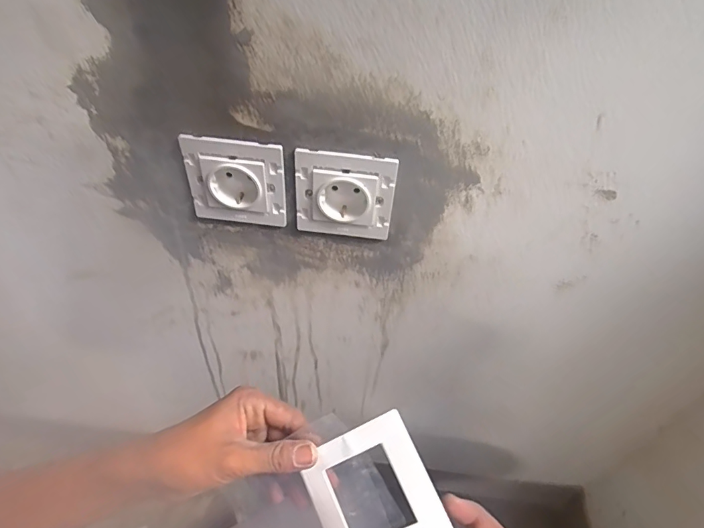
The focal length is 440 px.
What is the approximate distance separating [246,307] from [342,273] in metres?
0.130

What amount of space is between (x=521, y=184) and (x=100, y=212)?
386 millimetres

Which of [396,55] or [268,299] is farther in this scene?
[268,299]

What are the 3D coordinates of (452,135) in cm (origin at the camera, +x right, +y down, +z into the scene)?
(7.5, -9.6, 32.8)

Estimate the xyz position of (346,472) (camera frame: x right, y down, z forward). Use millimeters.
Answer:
(-4, 152, 321)

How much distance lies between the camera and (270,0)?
27.7 cm

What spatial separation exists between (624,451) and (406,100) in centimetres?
60.0

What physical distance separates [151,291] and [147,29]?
28.8cm

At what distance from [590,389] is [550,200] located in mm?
312

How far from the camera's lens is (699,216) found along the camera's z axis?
0.354 m

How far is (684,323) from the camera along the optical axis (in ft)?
1.486

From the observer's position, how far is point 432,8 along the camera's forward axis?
0.271 meters

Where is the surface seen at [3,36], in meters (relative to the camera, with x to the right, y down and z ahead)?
(-0.244, -0.160, 0.309)

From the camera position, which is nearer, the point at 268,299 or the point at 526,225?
the point at 526,225

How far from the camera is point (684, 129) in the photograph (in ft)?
0.995

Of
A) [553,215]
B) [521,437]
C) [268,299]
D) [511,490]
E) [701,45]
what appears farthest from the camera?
[511,490]

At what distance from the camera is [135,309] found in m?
0.516

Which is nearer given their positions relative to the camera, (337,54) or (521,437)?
(337,54)

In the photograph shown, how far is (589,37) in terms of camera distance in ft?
0.895

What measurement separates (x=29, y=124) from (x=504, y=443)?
68.4 cm

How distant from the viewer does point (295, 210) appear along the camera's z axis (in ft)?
1.289

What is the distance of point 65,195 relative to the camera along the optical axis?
1.378ft

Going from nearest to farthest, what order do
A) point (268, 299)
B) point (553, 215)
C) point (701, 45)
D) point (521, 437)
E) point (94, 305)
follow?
point (701, 45) < point (553, 215) < point (268, 299) < point (94, 305) < point (521, 437)
